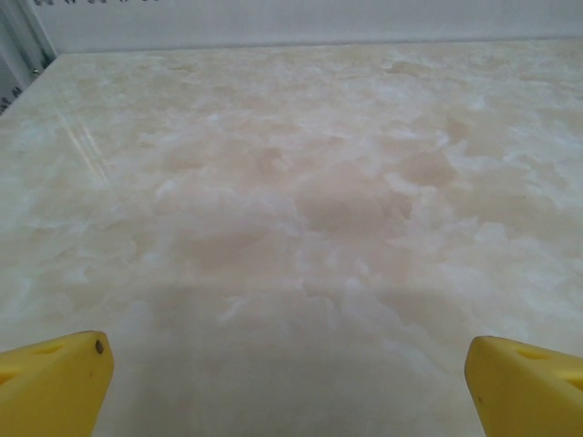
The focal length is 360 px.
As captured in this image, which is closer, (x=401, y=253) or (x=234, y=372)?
(x=234, y=372)

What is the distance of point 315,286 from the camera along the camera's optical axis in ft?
0.620

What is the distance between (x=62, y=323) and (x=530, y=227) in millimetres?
263

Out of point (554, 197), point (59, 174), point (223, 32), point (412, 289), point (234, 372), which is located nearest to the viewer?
point (234, 372)

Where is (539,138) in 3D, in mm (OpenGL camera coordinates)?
(188, 61, -262)

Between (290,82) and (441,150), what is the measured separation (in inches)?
6.02

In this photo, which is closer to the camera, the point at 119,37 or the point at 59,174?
the point at 59,174

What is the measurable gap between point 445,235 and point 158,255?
0.167 meters

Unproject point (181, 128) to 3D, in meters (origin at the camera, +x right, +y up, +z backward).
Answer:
(-0.085, 0.076, -0.292)

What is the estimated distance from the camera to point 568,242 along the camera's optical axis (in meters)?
0.200

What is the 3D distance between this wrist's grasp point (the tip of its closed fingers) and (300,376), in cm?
7.4

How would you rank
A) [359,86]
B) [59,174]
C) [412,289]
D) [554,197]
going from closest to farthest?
[412,289] < [554,197] < [59,174] < [359,86]

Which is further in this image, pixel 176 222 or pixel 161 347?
pixel 176 222

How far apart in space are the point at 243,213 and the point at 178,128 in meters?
0.114

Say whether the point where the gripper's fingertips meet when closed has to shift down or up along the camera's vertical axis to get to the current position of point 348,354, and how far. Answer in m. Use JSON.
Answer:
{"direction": "down", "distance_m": 0.027}

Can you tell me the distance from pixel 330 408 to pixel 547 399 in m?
0.099

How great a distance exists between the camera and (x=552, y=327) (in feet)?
0.552

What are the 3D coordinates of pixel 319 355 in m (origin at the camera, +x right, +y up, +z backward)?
(0.016, -0.062, -0.164)

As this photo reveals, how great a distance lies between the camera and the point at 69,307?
0.614 feet

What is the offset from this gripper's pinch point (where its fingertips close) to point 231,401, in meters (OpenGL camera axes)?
(-0.024, -0.043, -0.059)

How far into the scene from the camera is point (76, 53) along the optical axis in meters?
0.415

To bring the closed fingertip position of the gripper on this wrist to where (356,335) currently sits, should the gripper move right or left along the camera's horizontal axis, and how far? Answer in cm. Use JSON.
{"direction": "right", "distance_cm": 3.3}

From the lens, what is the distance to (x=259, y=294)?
0.187 metres

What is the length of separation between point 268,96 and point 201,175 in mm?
113

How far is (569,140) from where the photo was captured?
0.259 metres

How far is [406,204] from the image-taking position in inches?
8.84

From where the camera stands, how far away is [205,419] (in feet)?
0.489
